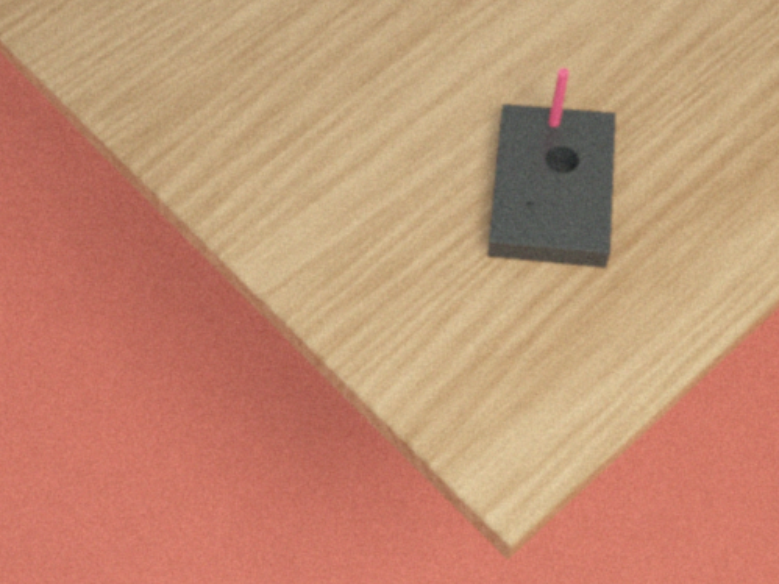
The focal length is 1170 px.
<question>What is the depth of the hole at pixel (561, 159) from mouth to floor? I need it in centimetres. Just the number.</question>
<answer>1.9</answer>
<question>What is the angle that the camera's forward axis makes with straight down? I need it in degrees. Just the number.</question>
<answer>30</answer>
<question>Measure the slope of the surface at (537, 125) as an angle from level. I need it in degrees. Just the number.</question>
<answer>0</answer>
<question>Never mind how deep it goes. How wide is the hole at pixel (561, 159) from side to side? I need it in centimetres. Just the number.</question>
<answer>2.4</answer>
